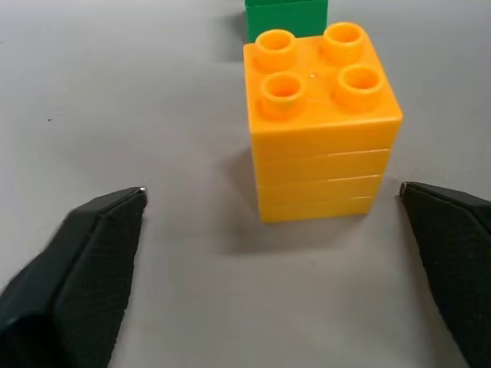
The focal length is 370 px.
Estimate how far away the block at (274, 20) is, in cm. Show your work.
Real size ≈ 3.0 cm
Edges: (246, 23), (327, 16)
Apparent size = √((327 − 246)² + (23 − 16)²) = 81 px
Distance = focal length × real size / apparent size = 370 × 3.0 / 81 = 13.7 cm
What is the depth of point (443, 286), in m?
0.077
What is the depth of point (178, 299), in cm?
8.7
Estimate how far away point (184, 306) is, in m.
0.086
